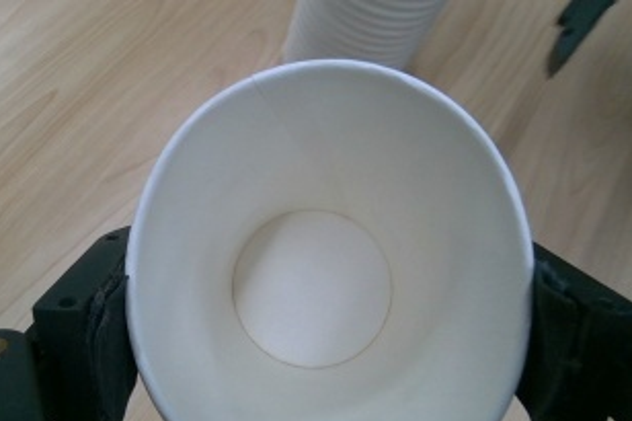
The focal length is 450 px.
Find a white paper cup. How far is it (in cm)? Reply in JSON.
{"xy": [331, 257], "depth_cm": 13.7}
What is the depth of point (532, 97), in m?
0.305
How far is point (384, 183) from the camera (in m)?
0.106
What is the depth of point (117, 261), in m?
0.081
